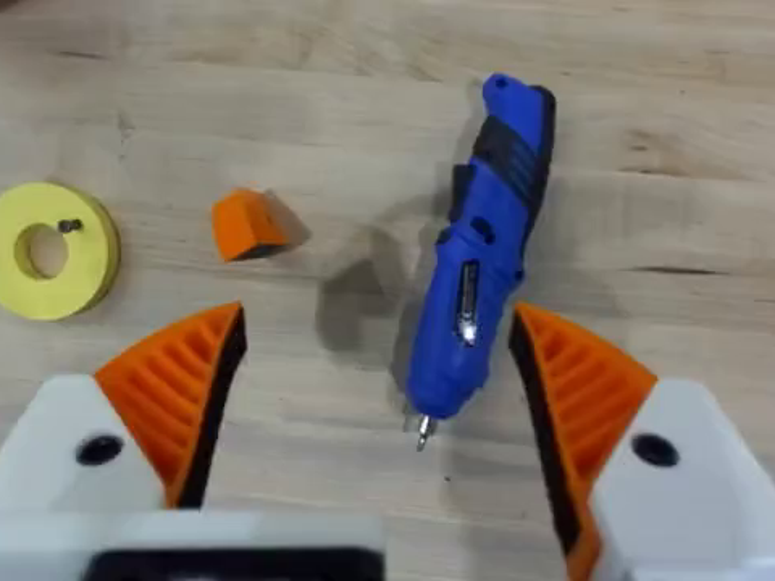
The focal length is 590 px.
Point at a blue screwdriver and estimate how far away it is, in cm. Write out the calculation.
Pixel: (499, 184)
Edge pixels: (441, 418), (523, 84)
Size in the image = sqrt((523 - 441)^2 + (418 - 84)^2) = 344 px
Actual size: about 20.1 cm
Distance from the camera = focal length * actual size / size in the image = 590 * 20.1 / 344 = 34.5 cm
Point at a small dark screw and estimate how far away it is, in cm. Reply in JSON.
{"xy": [68, 225], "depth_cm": 37.3}
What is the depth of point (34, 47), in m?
0.39
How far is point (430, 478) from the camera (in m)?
0.40
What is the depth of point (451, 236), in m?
0.35
